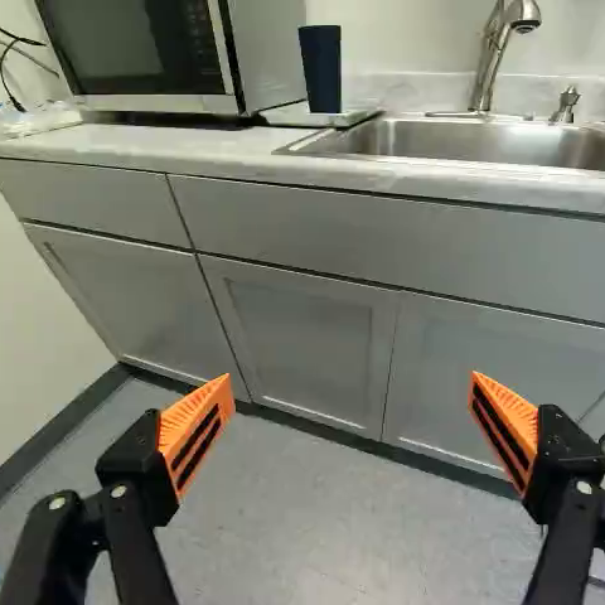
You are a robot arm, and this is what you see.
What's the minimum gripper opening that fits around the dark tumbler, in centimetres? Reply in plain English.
The physical width of the dark tumbler comes out to 7.7 centimeters.
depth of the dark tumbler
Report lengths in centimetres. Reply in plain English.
The dark tumbler is at a depth of 59.1 centimeters.
